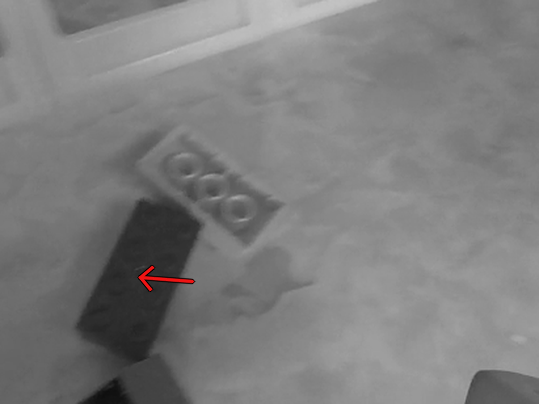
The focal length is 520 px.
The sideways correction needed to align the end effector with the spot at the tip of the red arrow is 1 in left.
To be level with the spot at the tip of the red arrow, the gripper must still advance 4 in.
